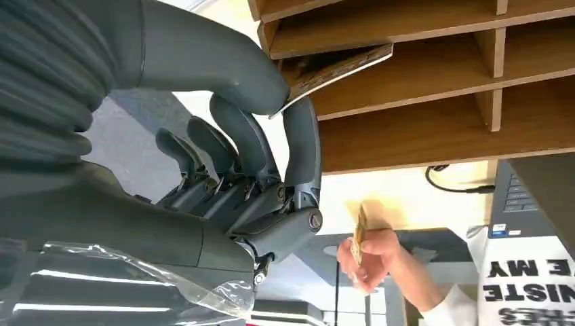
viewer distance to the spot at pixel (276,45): 0.16 metres
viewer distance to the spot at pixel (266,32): 0.15 metres
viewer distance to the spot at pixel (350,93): 0.16 metres
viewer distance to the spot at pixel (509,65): 0.14 metres
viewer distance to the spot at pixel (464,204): 0.47 metres
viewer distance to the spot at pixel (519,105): 0.16 metres
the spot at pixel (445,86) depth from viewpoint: 0.14 metres
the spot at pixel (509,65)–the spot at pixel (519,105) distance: 0.03 metres
